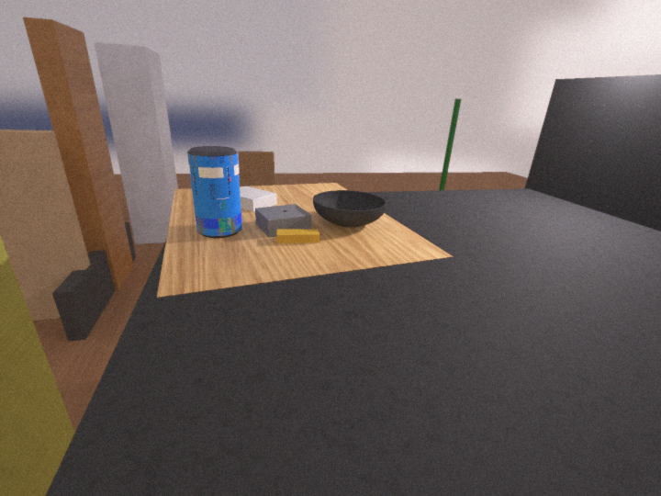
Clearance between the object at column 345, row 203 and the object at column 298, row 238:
3.2 cm
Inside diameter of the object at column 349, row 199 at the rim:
11.8 cm
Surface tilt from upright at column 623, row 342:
90°
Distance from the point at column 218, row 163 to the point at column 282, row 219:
11.8 cm
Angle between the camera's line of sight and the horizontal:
24°
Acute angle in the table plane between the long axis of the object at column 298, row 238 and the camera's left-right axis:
9°
